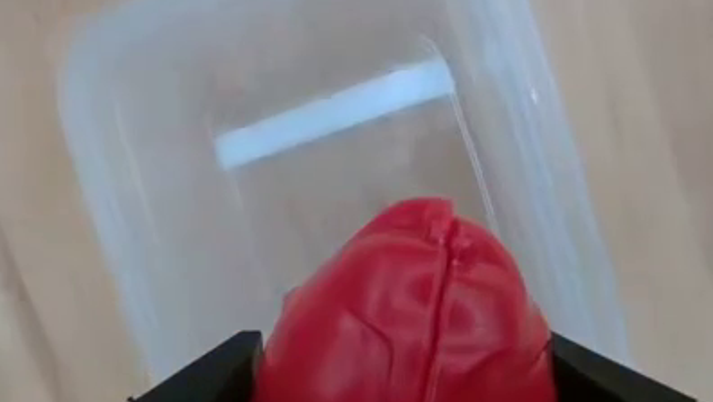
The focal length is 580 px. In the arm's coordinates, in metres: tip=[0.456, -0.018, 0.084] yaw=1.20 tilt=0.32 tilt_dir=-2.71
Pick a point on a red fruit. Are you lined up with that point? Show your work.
Red fruit: at (406, 377)
Where the gripper would land: (390, 352)
Error right in the image ≈ 0.007 m
Error up in the image ≈ 0.009 m (as if seen from straight overhead; perspective puts the point's pixel below the landing spot)
Image right, in the arm's axes = (cos(yaw), sin(yaw)) = (cos(1.20), sin(1.20)) = (0.362, 0.932)
Image up, in the arm's axes = (-sin(yaw), cos(yaw)) = (-0.932, 0.362)
Move = error right · image right + error up · image up = 0.007 · (0.362, 0.932) + 0.009 · (-0.932, 0.362) = (-0.006, 0.010) m
New position = tip + move = (0.456, -0.018) + (-0.006, 0.010) = (0.450, -0.008) m
Length of the move = √((-0.006)² + 0.010²) = 0.012 m
Lined up (within 0.02 m)? 0.012 < 0.02, so yes
